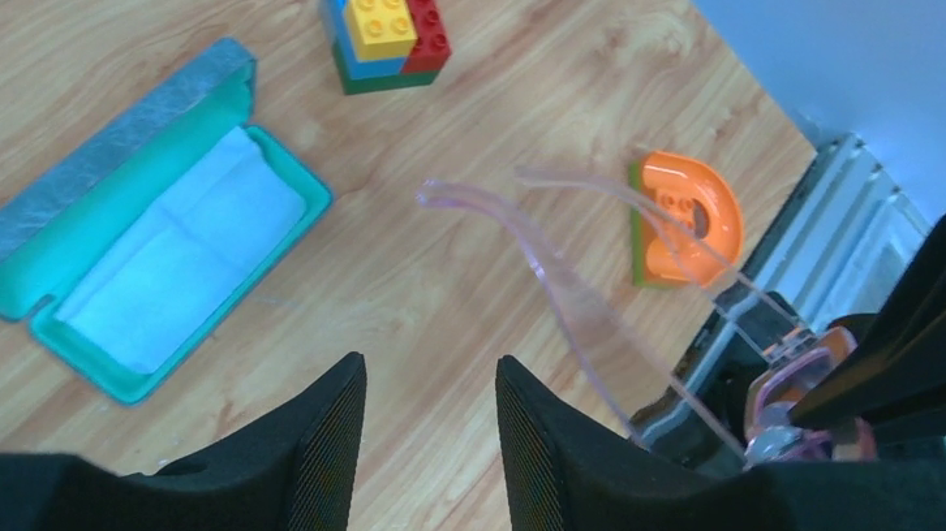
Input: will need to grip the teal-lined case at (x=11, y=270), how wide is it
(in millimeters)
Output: Close to 111 mm.
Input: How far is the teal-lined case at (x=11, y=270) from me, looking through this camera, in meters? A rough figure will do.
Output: Close to 0.23 m.
